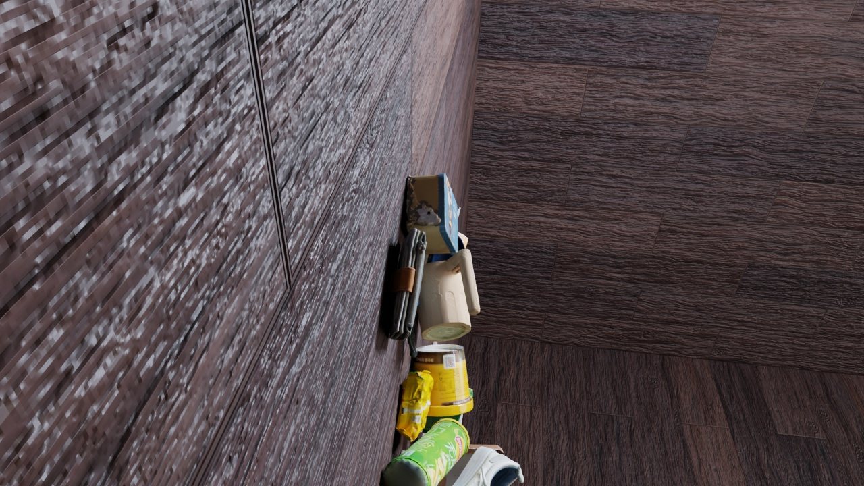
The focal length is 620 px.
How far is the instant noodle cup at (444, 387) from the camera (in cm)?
114.6
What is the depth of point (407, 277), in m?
0.765
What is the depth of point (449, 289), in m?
0.918
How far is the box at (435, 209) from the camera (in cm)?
92.0
